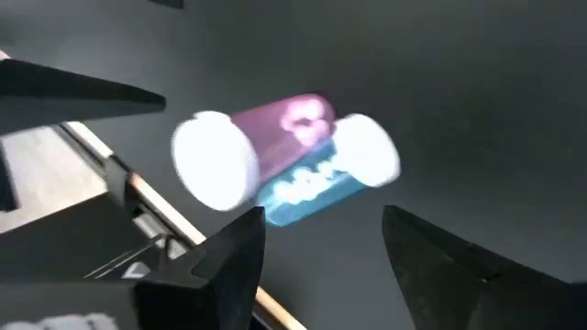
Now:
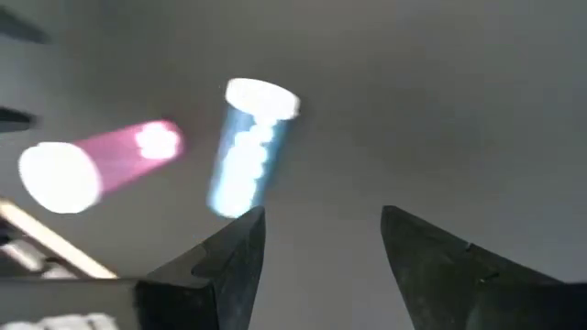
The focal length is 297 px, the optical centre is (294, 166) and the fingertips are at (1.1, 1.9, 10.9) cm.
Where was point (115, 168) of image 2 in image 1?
[271, 149]
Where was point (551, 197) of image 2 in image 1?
out of view
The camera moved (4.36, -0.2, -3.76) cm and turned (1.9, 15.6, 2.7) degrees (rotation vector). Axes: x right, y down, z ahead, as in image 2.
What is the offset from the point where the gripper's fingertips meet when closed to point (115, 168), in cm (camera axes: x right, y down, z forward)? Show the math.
Match in image 1: (271, 149)
Lens distortion: small
With the camera's turn undone = (271, 149) rotated by (-1.9, -15.6, -2.7) degrees = (185, 161)
Shift in x = 185 − 115 = 70 px
Pixels from centre = 185 − 294 = -109 px
Depth = (focal length × move right − pixels from centre × move ahead) / shift = (297 × 4.36 − (-109) × (-3.76)) / 70 = (1294.92 − 409.84) / 70 = 885.08 / 70 = 12.6 cm
Right of the camera = (x − centre x) × depth / focal length = (115 − 294) × 12.6 / 297 = -7.6 cm
Down from the camera = (y − centre y) × depth / focal length = (168 − 166) × 12.6 / 297 = 0.1 cm
From the fingertips = (right, down, depth) − fingertips = (-7.6, 0.1, 12.6) − (1.1, 1.9, 10.9) = (-8.7, -1.8, 1.7) cm
Between the fingers? no
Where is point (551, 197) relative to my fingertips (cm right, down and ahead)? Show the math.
Match in image 1: out of view, so can't triangulate
Estimated depth ≈ 12.1 cm
Right of the camera = (x − centre x) × depth / focal length = (551 − 294) × 12.1 / 297 = 10.5 cm
Down from the camera = (y − centre y) × depth / focal length = (197 − 166) × 12.1 / 297 = 1.3 cm
From the fingertips = (right, down, depth) − fingertips = (10.5, 1.3, 12.1) − (1.1, 1.9, 10.9) = (9.4, -0.6, 1.2) cm
Between the fingers? no
